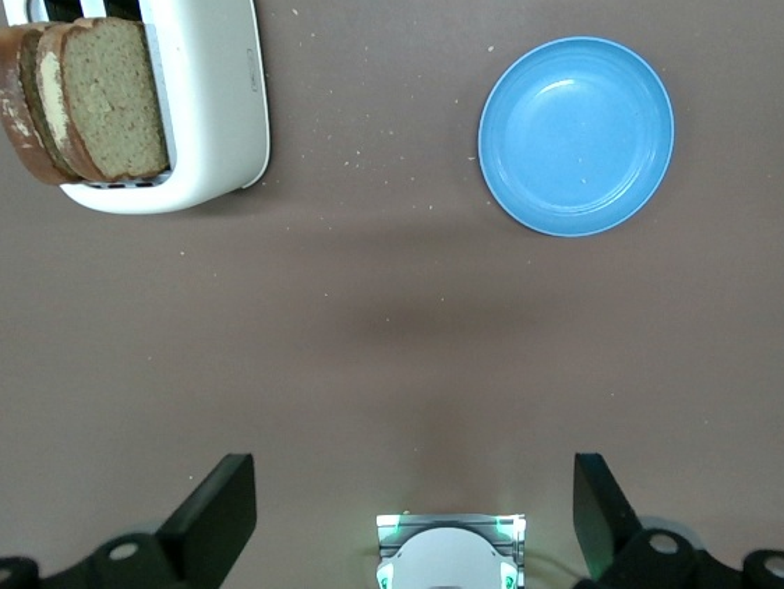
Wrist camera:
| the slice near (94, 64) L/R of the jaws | left |
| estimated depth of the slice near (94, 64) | 35.2 centimetres |
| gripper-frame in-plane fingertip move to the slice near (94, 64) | left by 22.4 centimetres, up by 17.3 centimetres |
